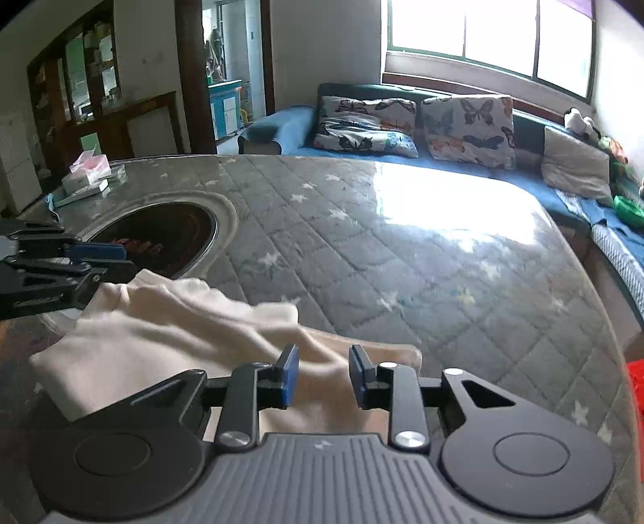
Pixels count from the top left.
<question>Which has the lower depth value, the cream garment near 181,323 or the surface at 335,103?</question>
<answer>the cream garment near 181,323</answer>
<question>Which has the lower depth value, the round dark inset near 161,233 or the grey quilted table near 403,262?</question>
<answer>the grey quilted table</answer>
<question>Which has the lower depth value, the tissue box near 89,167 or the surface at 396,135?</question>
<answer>the tissue box near 89,167</answer>
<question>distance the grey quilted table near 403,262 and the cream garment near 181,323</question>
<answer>~22.2 cm</answer>
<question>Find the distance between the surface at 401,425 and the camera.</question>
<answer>~6.3 cm</answer>
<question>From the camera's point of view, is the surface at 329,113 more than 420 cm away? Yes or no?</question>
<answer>no</answer>
